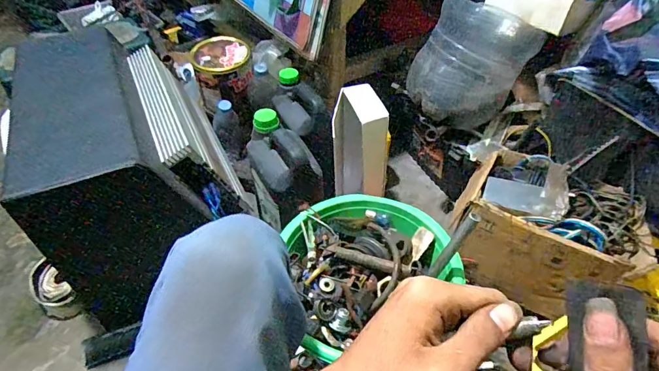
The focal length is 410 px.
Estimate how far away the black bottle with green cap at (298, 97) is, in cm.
91.9
